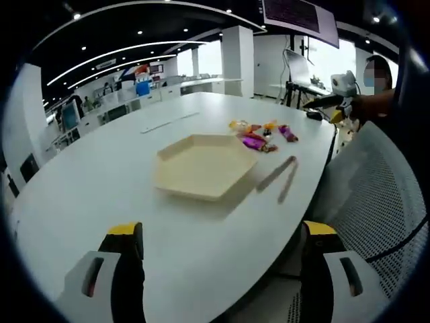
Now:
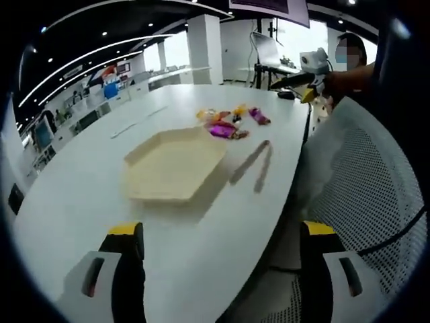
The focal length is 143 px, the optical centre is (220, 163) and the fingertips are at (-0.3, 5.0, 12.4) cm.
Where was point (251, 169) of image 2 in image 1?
[277, 181]
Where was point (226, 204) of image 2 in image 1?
[250, 209]
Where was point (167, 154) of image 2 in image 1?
[199, 156]
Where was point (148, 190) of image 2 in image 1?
[178, 186]
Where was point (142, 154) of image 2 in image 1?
[174, 152]
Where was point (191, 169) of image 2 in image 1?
[221, 172]
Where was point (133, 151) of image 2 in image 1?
[166, 147]
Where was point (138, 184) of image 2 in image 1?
[168, 178]
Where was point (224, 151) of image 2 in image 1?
[254, 160]
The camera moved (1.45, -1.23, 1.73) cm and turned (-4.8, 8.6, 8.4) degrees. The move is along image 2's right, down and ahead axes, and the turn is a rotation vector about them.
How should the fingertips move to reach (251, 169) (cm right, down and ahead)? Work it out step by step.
Match in image 1: (277, 181)
Lens distortion: small
Without the rotation = (277, 181) rotated by (4.8, -8.6, -8.4) degrees = (254, 162)
Disparity in y = 162 − 169 = -7 px, too small to triangulate
Depth by eye ≈ 26.0 cm
Right of the camera ≈ 5.8 cm
Down from the camera ≈ 1.3 cm
From the fingertips = (right, down, depth) − fingertips = (5.8, 1.3, 26.0) − (-0.3, 5.0, 12.4) = (6.1, -3.7, 13.6) cm
Is that point where the fingertips would close? no
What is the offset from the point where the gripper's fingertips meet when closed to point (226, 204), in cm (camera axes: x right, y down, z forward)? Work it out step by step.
Match in image 1: (250, 209)
Lens distortion: too large to triangulate
Depth by eye ≈ 20.9 cm
Right of the camera ≈ 0.8 cm
Down from the camera ≈ 6.3 cm
From the fingertips = (right, down, depth) − fingertips = (0.8, 6.3, 20.9) − (-0.3, 5.0, 12.4) = (1.1, 1.3, 8.5) cm
Is that point where the fingertips would close? no
